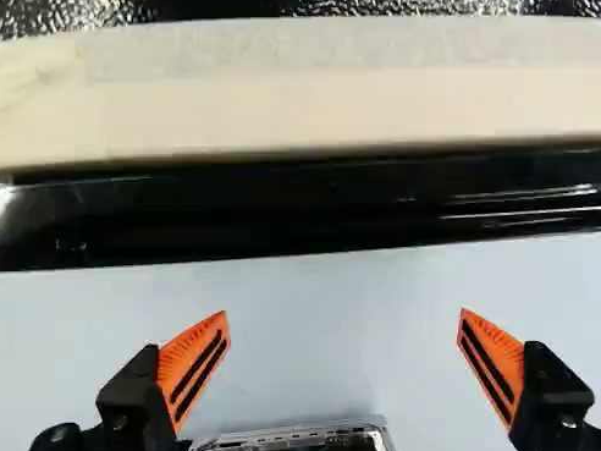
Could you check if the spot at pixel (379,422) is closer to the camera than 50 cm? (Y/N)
N
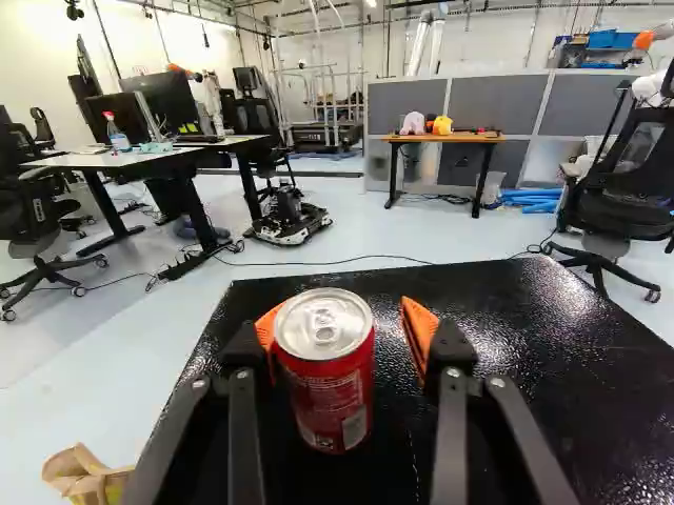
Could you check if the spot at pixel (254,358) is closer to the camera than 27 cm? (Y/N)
Y
